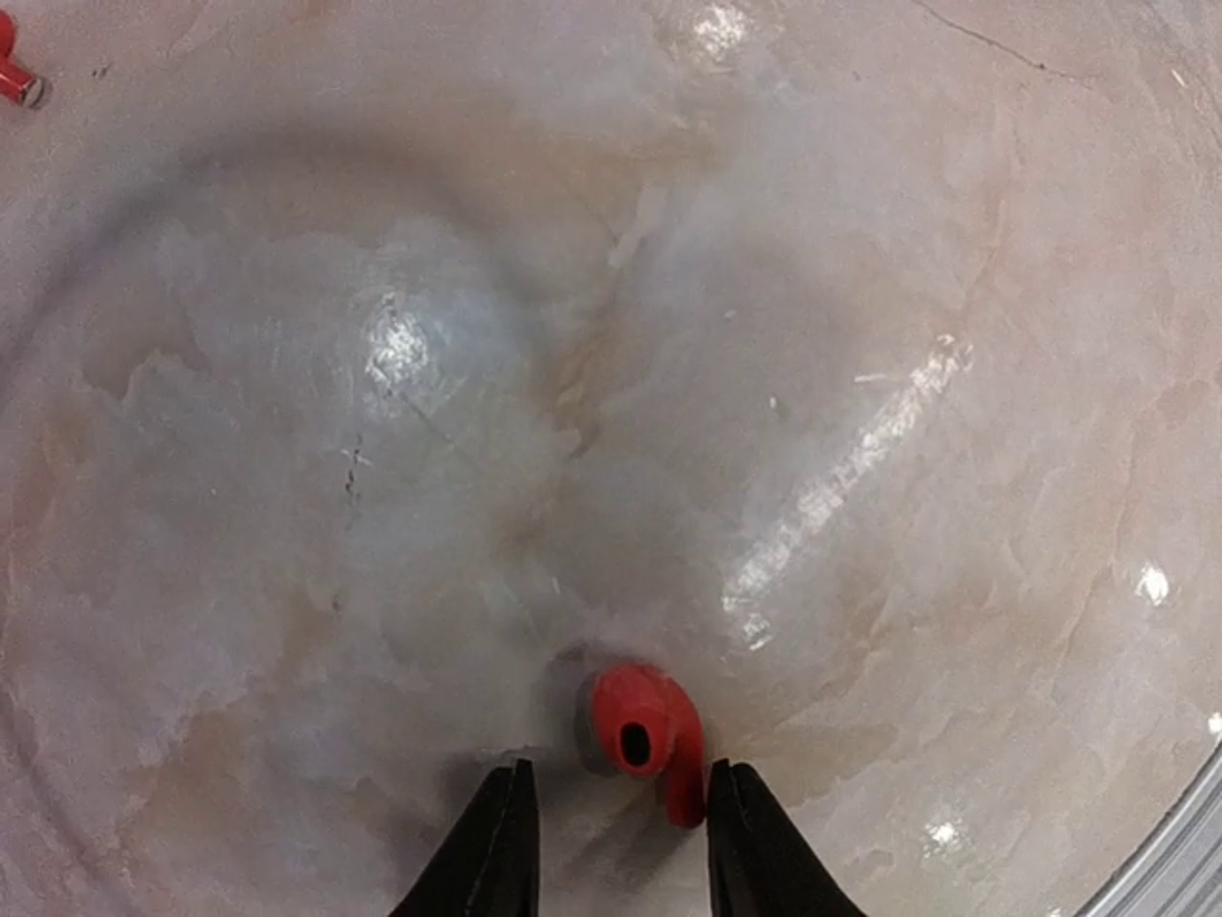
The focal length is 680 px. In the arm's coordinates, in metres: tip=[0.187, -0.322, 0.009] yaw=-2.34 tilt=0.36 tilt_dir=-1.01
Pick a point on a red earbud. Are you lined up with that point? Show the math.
Red earbud: at (646, 721)
Spot straight below the gripper: (619, 781)
Gap right in the image ≈ 0.004 m
Gap up in the image ≈ 0.015 m
Image right, in the arm's axes = (cos(yaw), sin(yaw)) = (cos(-2.34), sin(-2.34)) = (-0.696, -0.718)
Image up, in the arm's axes = (-sin(yaw), cos(yaw)) = (0.718, -0.696)
Move = gap right · image right + gap up · image up = 0.004 · (-0.696, -0.718) + 0.015 · (0.718, -0.696) = (0.008, -0.013) m
Goal = tip + move = (0.187, -0.322) + (0.008, -0.013) = (0.195, -0.335) m
Length of the move = √(0.008² + (-0.013)²) = 0.015 m
Lined up (within 0.02 m)? 0.015 < 0.02, so yes
